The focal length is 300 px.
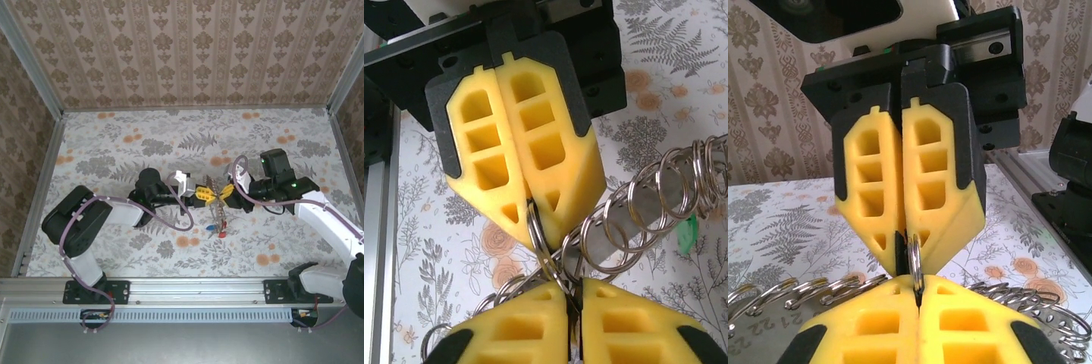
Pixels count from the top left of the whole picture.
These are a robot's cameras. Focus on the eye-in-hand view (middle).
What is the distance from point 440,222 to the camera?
331mm

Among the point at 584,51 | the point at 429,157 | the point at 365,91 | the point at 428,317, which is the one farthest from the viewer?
the point at 365,91

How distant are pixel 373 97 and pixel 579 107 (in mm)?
424

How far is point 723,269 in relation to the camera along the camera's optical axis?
23.5 centimetres

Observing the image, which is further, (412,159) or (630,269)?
(412,159)

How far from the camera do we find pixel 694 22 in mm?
400

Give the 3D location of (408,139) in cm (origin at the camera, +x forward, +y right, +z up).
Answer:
(41.3, -18.5, 5.7)

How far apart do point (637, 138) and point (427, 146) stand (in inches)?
10.50

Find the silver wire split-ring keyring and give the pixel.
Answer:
[659, 198]

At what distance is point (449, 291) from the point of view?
28.8cm

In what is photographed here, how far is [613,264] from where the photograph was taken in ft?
0.847

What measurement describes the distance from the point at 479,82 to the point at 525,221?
5.0cm

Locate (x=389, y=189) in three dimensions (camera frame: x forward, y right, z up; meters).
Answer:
(0.377, -0.191, -0.009)

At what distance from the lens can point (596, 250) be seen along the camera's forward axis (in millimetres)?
102

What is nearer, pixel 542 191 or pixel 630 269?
pixel 542 191

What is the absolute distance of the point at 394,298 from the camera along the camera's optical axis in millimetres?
298

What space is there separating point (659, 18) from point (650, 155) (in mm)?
252

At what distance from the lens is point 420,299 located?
0.291 metres
